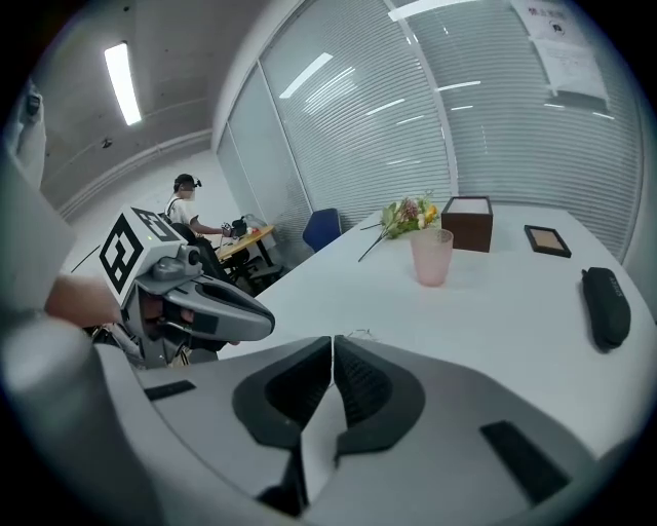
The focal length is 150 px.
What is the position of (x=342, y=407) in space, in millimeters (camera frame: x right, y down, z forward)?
(10, 179, 151)

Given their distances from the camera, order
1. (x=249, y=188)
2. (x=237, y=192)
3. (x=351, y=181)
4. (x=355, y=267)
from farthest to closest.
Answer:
1. (x=237, y=192)
2. (x=249, y=188)
3. (x=351, y=181)
4. (x=355, y=267)

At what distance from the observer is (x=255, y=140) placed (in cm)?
131.4

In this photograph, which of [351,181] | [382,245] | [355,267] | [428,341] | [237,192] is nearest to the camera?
[428,341]

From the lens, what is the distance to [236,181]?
2137 mm

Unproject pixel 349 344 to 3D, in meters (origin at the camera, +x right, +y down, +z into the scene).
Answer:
(0.010, 0.055, 0.097)

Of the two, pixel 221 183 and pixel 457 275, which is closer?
pixel 457 275

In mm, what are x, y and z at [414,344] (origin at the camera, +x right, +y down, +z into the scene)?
(115, 118, 194)

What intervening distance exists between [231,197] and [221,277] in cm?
259.7

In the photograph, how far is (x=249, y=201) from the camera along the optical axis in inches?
85.48

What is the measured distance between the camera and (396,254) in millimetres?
420

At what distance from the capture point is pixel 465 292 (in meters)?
0.231

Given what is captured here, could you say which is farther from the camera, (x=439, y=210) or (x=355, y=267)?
(x=439, y=210)

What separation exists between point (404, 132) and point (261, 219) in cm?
217.9

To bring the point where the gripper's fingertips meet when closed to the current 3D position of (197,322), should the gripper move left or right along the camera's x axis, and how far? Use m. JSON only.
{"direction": "left", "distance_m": 0.112}

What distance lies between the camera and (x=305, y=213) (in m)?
1.437

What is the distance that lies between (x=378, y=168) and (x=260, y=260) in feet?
9.489

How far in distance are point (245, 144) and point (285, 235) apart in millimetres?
1258

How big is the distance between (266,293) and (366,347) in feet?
1.408

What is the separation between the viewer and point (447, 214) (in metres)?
0.321

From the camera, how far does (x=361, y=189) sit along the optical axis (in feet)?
3.055

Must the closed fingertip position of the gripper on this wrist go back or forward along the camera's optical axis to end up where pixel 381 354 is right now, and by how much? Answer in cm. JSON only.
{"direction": "back", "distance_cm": 2.8}

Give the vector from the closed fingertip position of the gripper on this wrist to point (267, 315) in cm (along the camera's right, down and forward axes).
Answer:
(-6.3, 0.3, 4.4)

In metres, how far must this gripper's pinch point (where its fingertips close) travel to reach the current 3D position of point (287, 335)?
0.215

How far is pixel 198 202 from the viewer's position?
220.8 centimetres

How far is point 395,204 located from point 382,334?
452 millimetres

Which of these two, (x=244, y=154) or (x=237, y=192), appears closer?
(x=244, y=154)
